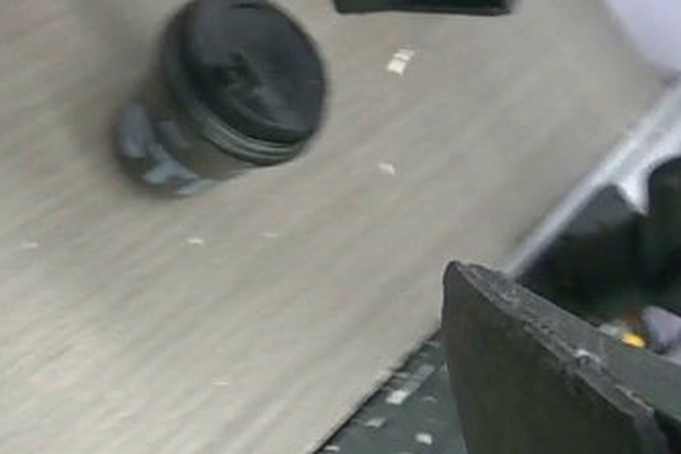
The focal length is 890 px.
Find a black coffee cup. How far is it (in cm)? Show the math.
Pixel: (220, 118)
Endpoints: (155, 66), (304, 148)
Apparent span = √((304 − 155)² + (148 − 66)²) = 170 px
Real span ≈ 7.7 cm
Depth = focal length × real span ÷ apparent span = 890 × 7.7 ÷ 170 = 40.3 cm
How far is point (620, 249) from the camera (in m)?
0.574
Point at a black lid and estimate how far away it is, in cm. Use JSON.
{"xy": [251, 56], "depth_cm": 41.2}
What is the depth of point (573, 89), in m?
0.718
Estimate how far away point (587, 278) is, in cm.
59.3
